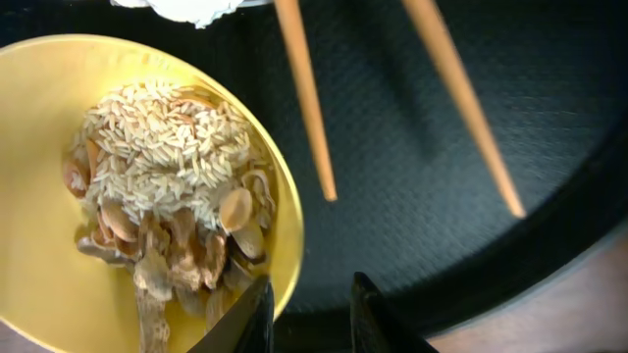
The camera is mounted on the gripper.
[request] Does the spot at pixel (255, 300) lie beyond 10 cm of the camera? Answer in JSON.
[reply] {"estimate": false}
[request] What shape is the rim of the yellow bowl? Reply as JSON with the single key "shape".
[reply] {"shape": "round"}
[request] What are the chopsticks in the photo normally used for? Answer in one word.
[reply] Eating
[request] Camera-to-spot at pixel (43, 238) range, in centimeters? Answer in JSON.
[reply] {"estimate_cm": 13.7}
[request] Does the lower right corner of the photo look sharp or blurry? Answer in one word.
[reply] Blurry
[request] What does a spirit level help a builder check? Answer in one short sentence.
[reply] A spirit level helps check whether a surface is level or upright.
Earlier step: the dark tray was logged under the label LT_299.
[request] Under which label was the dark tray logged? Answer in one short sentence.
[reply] The dark tray was logged under the label LT_299.
